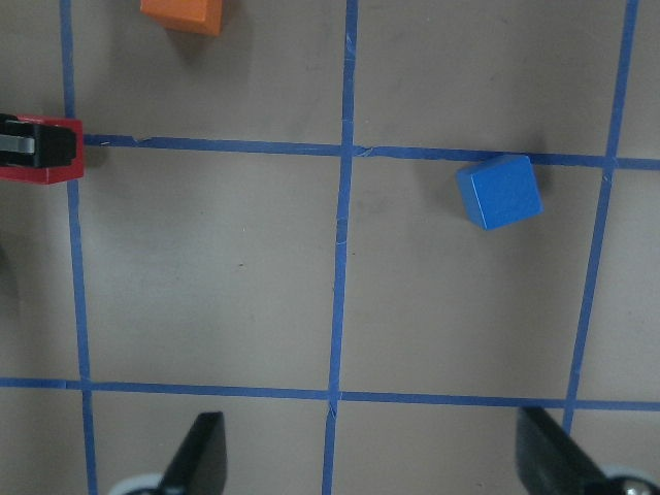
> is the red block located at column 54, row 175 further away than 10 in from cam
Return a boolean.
true
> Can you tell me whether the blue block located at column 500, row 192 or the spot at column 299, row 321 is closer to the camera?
the blue block located at column 500, row 192
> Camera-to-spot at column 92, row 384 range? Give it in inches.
18.6 in
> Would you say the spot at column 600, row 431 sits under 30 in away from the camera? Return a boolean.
true
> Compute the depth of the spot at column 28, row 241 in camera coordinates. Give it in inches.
17.5 in
